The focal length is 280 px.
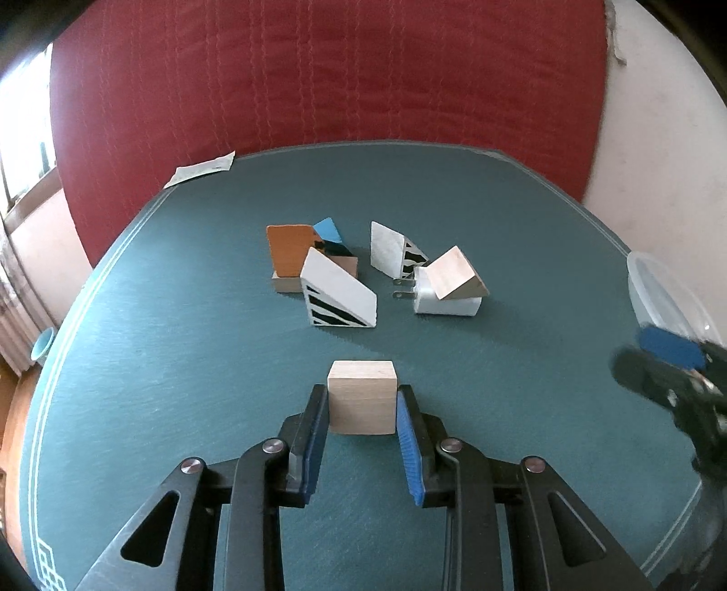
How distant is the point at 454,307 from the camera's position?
174 mm

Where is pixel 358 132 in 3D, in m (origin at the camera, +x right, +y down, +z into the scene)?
(-0.021, -0.383, 0.501)

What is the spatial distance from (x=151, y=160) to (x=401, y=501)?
30.23 inches

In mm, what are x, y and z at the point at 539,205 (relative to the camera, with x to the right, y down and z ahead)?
(248, -157, 330)

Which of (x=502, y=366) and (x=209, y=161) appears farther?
(x=209, y=161)

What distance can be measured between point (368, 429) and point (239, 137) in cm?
61.3

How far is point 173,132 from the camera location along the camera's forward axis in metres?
0.409

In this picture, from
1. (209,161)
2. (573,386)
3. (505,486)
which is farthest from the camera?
(209,161)

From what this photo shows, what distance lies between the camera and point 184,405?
5.25 inches

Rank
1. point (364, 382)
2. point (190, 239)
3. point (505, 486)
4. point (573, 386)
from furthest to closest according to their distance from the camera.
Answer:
point (190, 239)
point (573, 386)
point (364, 382)
point (505, 486)

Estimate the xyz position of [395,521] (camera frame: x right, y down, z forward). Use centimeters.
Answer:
(1.2, 9.3, 10.0)

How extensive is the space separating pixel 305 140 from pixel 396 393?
0.571 m

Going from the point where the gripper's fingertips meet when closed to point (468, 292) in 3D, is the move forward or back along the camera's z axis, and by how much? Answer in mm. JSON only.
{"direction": "forward", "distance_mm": 27}

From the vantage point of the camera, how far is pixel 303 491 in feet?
0.202

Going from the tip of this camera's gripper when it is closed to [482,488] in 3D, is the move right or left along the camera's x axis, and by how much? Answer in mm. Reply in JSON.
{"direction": "right", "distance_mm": 29}

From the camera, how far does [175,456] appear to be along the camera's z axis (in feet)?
0.366

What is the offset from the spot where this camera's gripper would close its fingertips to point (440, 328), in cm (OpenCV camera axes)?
(4.7, -2.5, 4.6)

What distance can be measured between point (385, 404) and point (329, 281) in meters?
0.076

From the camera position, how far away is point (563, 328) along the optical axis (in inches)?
6.92

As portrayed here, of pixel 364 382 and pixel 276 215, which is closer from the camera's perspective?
pixel 364 382

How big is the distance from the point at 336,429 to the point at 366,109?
0.590 metres

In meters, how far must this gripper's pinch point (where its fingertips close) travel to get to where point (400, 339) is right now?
0.048

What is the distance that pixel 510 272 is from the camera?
0.717ft

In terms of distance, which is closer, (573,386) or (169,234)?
(573,386)

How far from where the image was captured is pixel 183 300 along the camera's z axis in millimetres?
194

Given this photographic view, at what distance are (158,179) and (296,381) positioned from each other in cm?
67.0

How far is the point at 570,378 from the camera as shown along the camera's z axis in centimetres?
14.7
